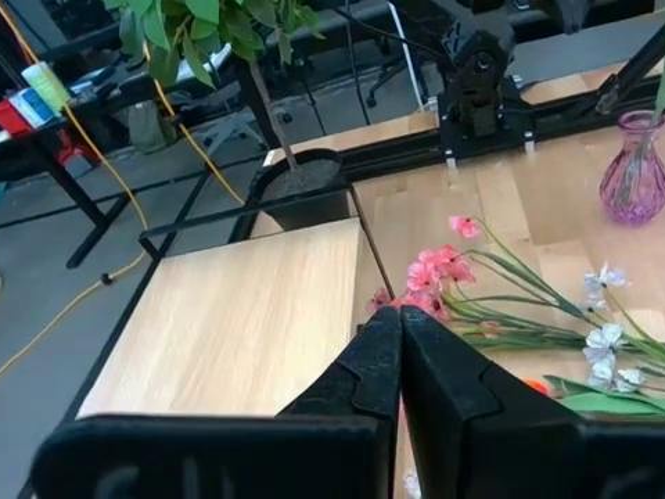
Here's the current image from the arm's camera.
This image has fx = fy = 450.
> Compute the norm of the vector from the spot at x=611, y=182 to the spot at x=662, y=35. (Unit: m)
0.22 m
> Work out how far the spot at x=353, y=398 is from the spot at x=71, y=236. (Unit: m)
3.30 m
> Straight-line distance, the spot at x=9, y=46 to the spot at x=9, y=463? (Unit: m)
3.09 m
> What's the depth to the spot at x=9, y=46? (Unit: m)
3.34 m
